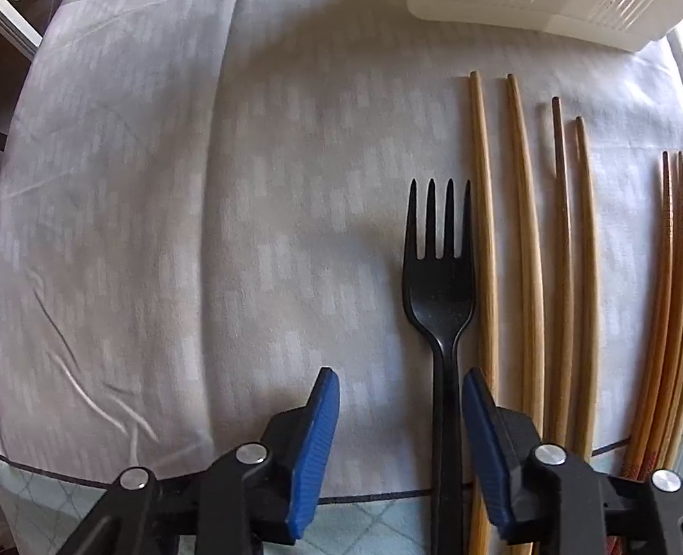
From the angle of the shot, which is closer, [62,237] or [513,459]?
[513,459]

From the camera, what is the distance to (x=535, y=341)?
0.13 metres

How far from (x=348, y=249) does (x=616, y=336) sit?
113mm

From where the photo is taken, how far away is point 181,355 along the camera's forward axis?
0.461 ft

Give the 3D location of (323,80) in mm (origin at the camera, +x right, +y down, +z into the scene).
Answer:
(-10, -80, 149)

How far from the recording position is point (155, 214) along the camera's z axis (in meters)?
0.15

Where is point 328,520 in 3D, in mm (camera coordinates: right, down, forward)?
(-8, 92, 131)

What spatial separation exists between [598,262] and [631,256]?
1.9 centimetres

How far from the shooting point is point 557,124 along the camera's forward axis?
0.14m

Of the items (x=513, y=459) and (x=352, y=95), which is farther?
(x=352, y=95)

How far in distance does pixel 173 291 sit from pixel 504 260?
125 mm

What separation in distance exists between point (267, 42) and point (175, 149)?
0.06m

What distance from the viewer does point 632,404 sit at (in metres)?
0.13

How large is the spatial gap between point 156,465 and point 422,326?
0.12m

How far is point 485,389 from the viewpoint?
0.10 m

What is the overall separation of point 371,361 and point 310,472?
59 mm

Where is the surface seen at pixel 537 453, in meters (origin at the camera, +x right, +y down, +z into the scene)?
(0.040, 0.037, 0.069)

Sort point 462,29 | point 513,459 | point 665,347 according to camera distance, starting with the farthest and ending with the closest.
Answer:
point 462,29 > point 665,347 > point 513,459

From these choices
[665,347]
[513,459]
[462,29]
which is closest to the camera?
[513,459]

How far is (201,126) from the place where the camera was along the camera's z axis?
0.15 meters

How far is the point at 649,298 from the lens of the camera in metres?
0.13

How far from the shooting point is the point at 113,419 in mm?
140

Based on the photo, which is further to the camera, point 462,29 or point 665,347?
point 462,29
